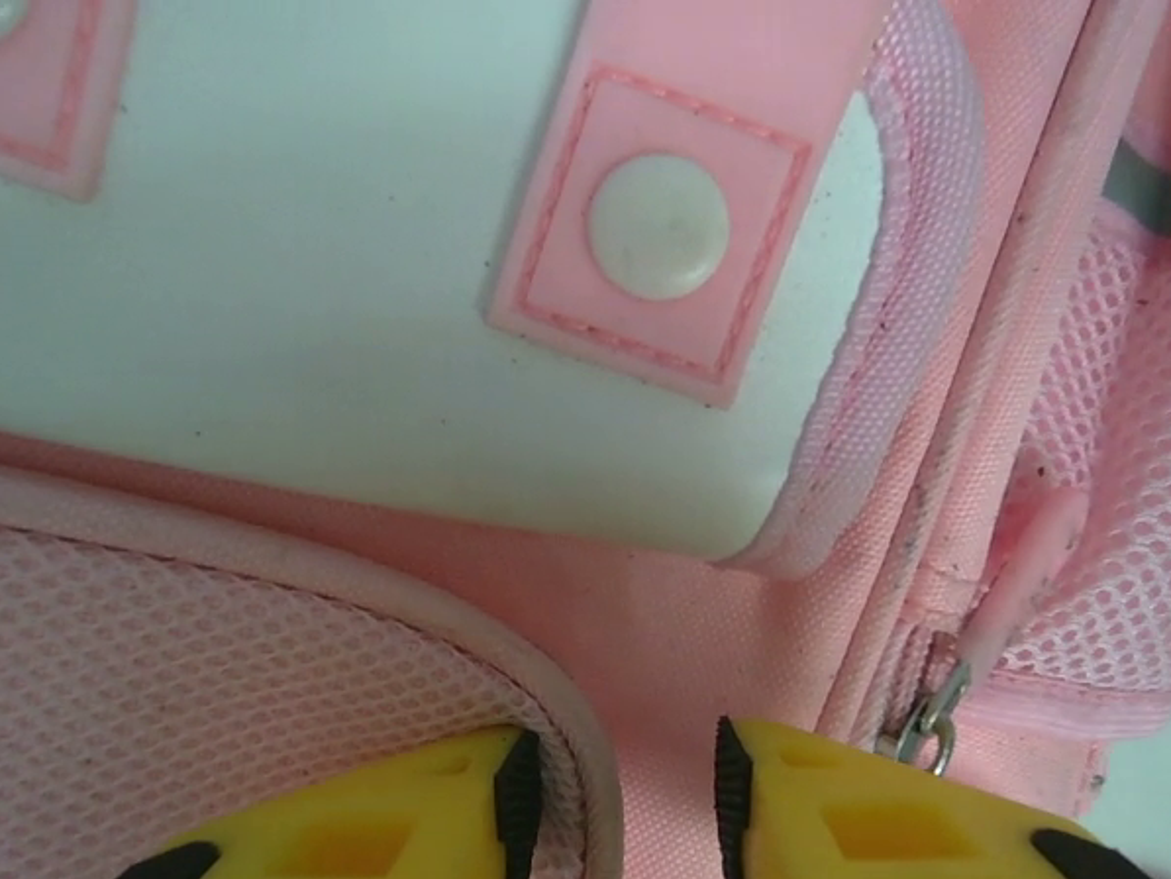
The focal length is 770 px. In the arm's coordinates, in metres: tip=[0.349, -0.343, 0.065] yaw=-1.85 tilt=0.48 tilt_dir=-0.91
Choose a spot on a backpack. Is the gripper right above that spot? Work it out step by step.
Backpack: pixel (393, 462)
Going straight down, the gripper lands at: (623, 752)
Gap right in the picture: about -0.026 m
Gap up in the picture: about 0.037 m
Picture right, in the arm's axes = (cos(yaw), sin(yaw)) = (cos(-1.85), sin(-1.85)) = (-0.276, -0.961)
Picture up, in the arm's axes = (-sin(yaw), cos(yaw)) = (0.961, -0.276)
Move = gap right * picture right + gap up * picture up = -0.026 * (-0.276, -0.961) + 0.037 * (0.961, -0.276) = (0.043, 0.015) m
Target = tip + move = (0.349, -0.343) + (0.043, 0.015) = (0.392, -0.328) m
Distance to move = sqrt(0.043^2 + 0.015^2) = 0.046 m
Lined up (within 0.02 m)? 0.046 >= 0.02, so no
